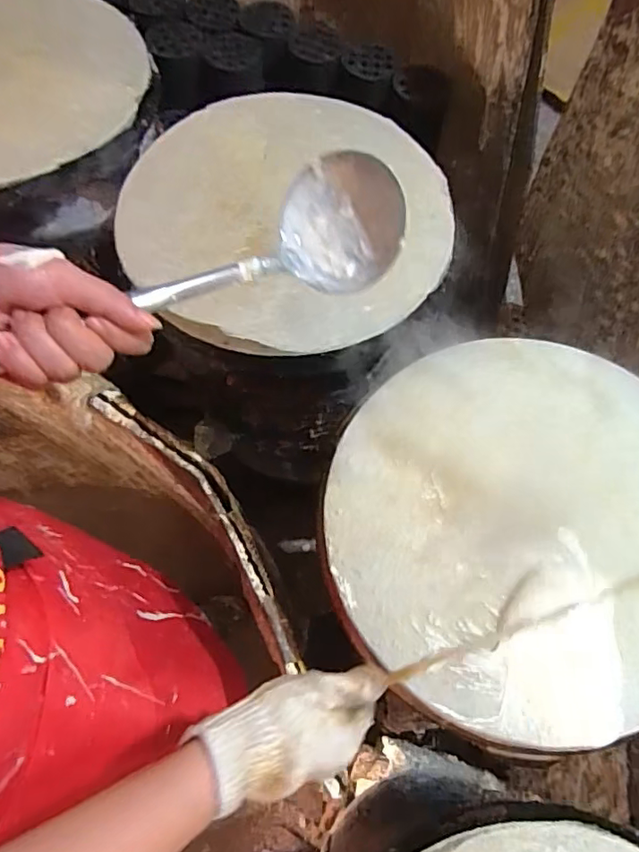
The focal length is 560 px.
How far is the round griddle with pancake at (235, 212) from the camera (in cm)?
65.1
